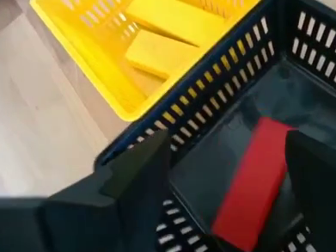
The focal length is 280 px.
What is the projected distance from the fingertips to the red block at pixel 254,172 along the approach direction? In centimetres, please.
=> 4.2
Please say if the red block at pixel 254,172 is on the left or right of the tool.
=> right
